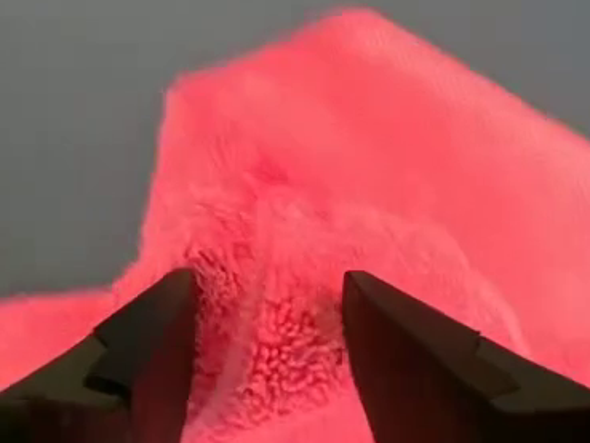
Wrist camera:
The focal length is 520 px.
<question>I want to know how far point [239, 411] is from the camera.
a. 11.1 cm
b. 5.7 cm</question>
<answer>a</answer>
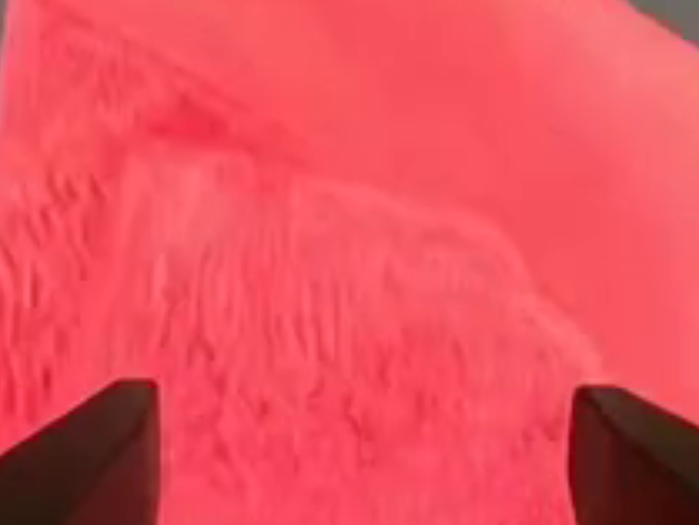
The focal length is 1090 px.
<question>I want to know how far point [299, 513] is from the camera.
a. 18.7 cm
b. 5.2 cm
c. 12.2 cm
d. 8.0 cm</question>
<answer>a</answer>
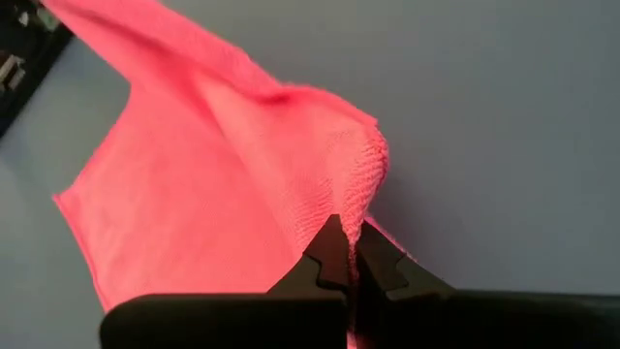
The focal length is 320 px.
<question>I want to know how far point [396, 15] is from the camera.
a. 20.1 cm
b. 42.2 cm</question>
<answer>a</answer>
